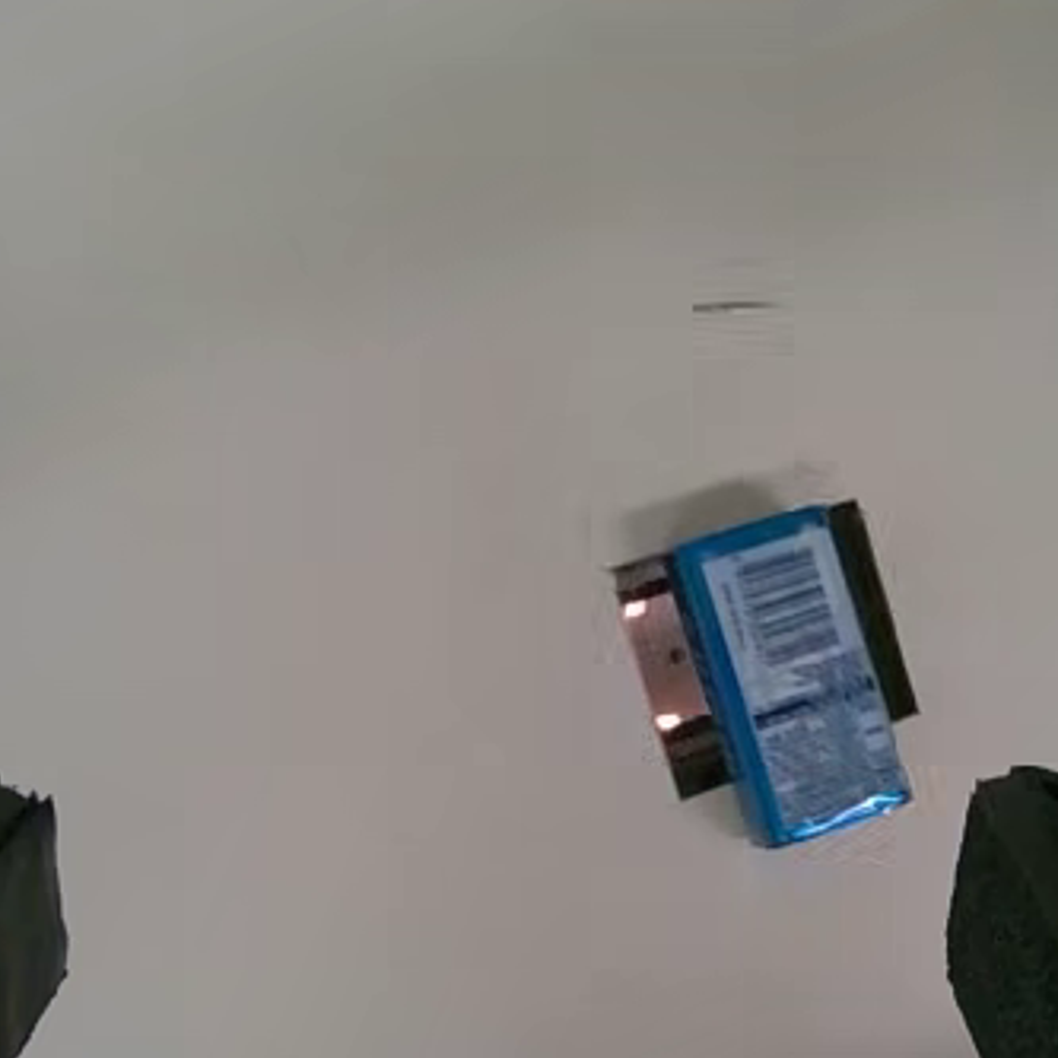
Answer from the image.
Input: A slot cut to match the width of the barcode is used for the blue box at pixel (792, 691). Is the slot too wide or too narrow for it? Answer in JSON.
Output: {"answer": "too narrow"}
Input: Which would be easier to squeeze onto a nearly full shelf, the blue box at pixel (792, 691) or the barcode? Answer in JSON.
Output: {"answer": "the barcode"}
